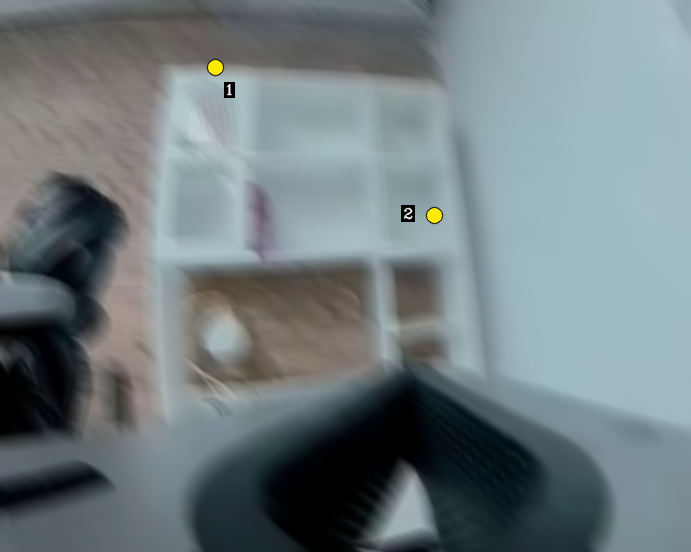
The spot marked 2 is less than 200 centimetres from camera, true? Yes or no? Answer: Yes.
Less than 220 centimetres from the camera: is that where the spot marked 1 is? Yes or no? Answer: Yes.
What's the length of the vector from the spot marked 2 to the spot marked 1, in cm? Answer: roughly 122 centimetres
